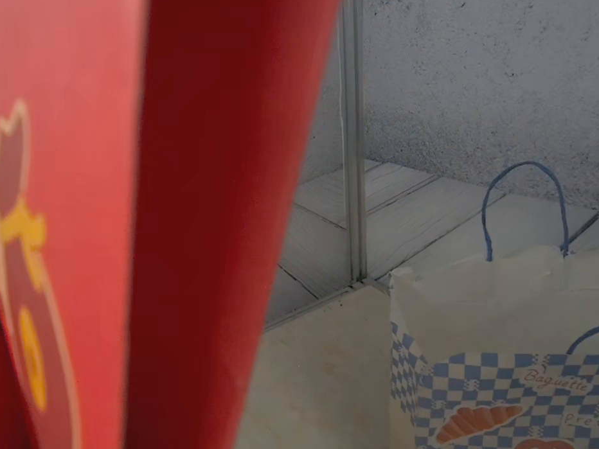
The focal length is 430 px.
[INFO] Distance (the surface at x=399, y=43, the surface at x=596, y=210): 0.367 metres
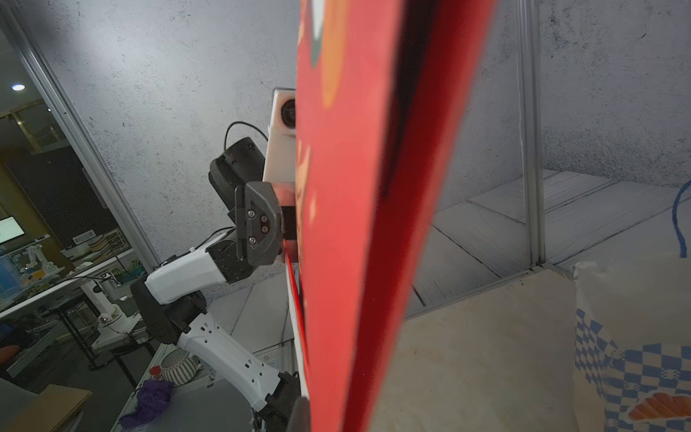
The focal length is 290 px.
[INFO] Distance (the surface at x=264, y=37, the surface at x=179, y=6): 0.166 metres
